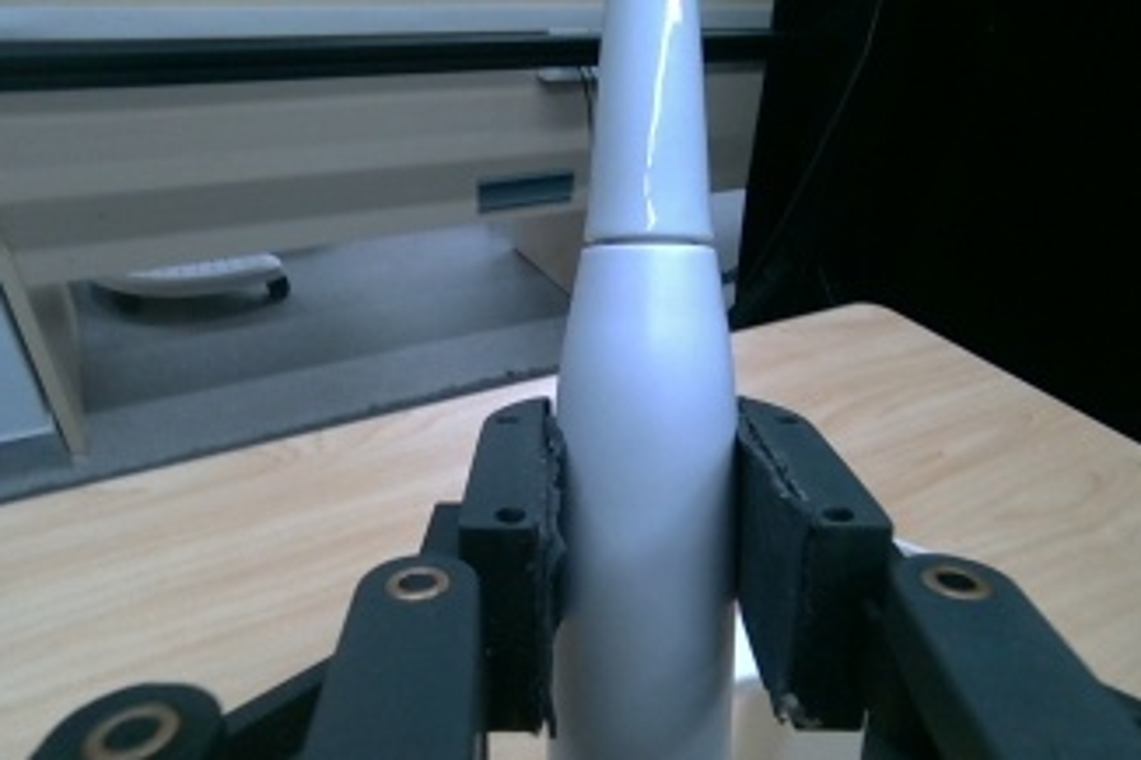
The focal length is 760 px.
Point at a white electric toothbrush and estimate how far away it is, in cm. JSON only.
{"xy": [638, 747], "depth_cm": 9.5}
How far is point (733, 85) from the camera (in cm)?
149.1
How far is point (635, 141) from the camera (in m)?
0.10
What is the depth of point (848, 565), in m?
0.07
